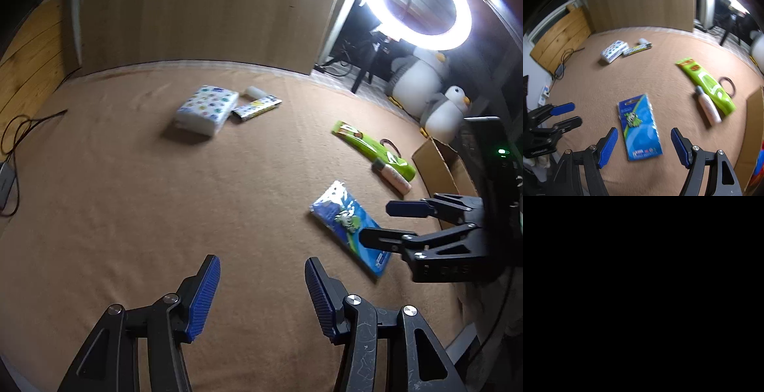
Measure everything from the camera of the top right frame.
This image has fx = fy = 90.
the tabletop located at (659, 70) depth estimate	19.6 cm
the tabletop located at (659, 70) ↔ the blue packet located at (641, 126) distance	12.5 cm
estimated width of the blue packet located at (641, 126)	5.9 cm
